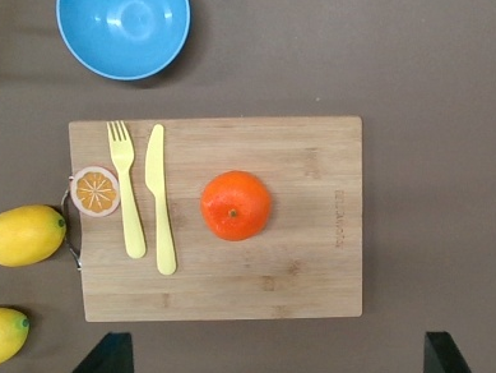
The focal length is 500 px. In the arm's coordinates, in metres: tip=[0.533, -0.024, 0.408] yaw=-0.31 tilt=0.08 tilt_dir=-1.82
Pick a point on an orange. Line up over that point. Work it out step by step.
Orange: pixel (235, 202)
Where the gripper would land: (300, 152)
Gap right in the picture ≈ -0.068 m
Gap up in the picture ≈ -0.042 m
Picture right, in the arm's axes = (cos(yaw), sin(yaw)) = (cos(-0.31), sin(-0.31)) = (0.952, -0.305)
Picture up, in the arm's axes = (-sin(yaw), cos(yaw)) = (0.305, 0.952)
Move = gap right * picture right + gap up * picture up = -0.068 * (0.952, -0.305) + (-0.042) * (0.305, 0.952) = (-0.078, -0.019) m
Target = tip + move = (0.533, -0.024) + (-0.078, -0.019) = (0.455, -0.043) m
Length of the move = sqrt((-0.078)^2 + (-0.019)^2) = 0.080 m
Lined up already (within 0.02 m)? 0.080 >= 0.02, so no
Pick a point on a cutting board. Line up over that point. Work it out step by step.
Cutting board: pixel (297, 268)
Where the gripper would land: (300, 152)
Gap right in the picture ≈ -0.008 m
Gap up in the picture ≈ -0.137 m
Picture right, in the arm's axes = (cos(yaw), sin(yaw)) = (cos(-0.31), sin(-0.31)) = (0.952, -0.305)
Picture up, in the arm's axes = (-sin(yaw), cos(yaw)) = (0.305, 0.952)
Move = gap right * picture right + gap up * picture up = -0.008 * (0.952, -0.305) + (-0.137) * (0.305, 0.952) = (-0.049, -0.128) m
Target = tip + move = (0.533, -0.024) + (-0.049, -0.128) = (0.484, -0.152) m
Length of the move = sqrt((-0.049)^2 + (-0.128)^2) = 0.137 m
Lined up already (within 0.02 m)? 0.137 >= 0.02, so no
